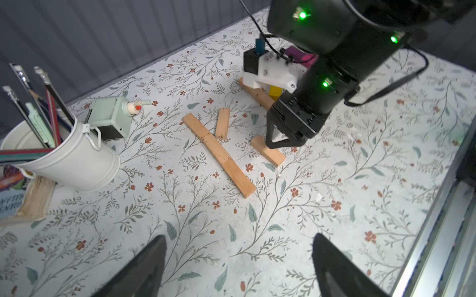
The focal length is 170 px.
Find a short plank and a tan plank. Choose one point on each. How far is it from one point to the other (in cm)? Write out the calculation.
Short plank: at (245, 186), depth ≈ 30.4 cm
Tan plank: at (273, 155), depth ≈ 33.4 cm
Offset across the image ≈ 7.7 cm
Depth offset = 33.4 - 30.4 = 3.0 cm
Total distance = sqrt(offset across the image^2 + depth offset^2) = sqrt(7.7^2 + 3.0^2) = 8.3 cm
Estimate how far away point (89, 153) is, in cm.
27.5
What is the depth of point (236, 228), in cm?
28.0
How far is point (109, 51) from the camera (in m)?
0.456
